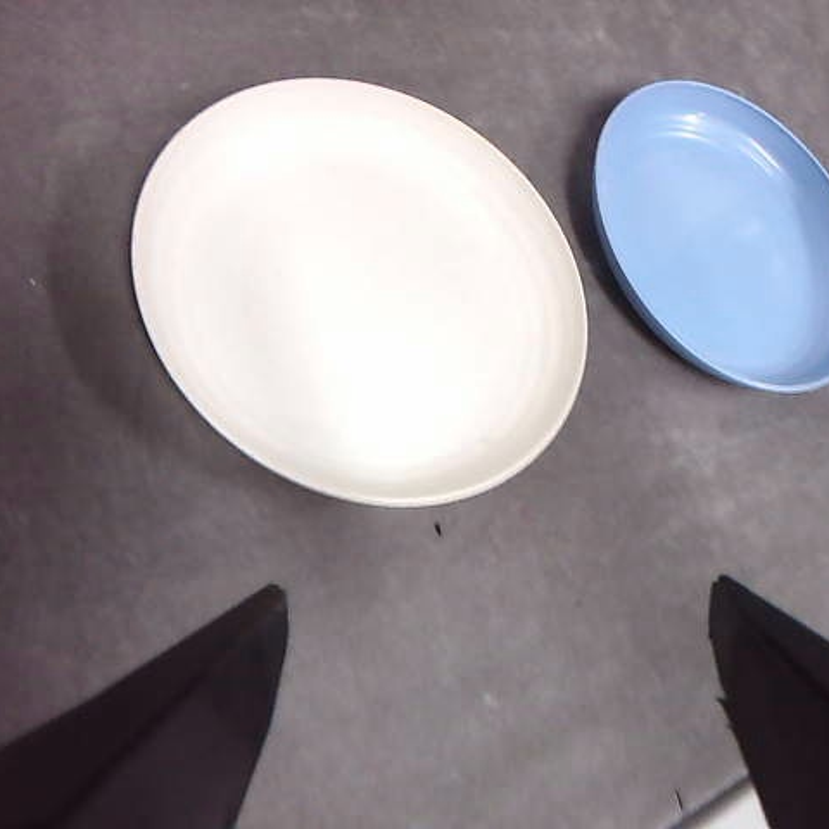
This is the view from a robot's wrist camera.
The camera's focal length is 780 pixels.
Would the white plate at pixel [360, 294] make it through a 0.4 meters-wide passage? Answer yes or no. Yes.
